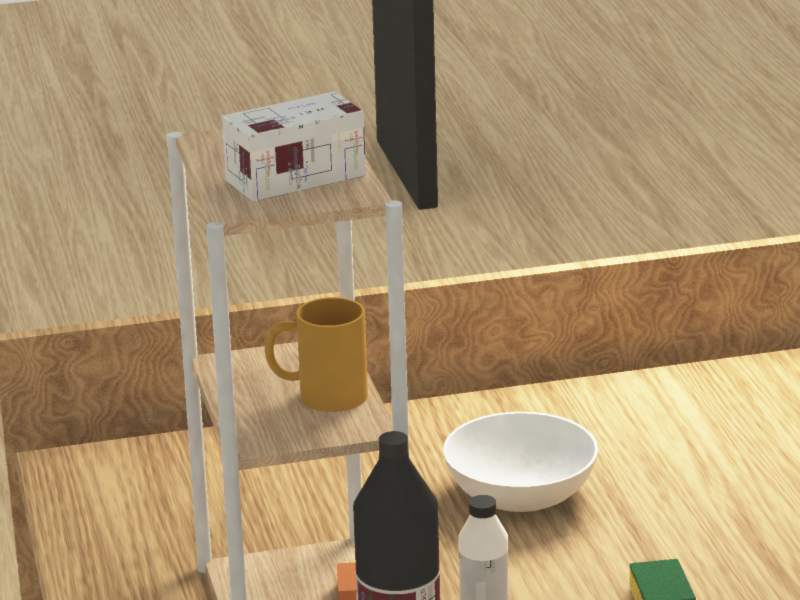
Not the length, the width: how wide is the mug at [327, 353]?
The width across the mug at [327, 353] works out to 0.11 metres.
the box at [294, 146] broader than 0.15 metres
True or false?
false
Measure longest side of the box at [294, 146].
The estimated length of the box at [294, 146] is 0.14 metres.
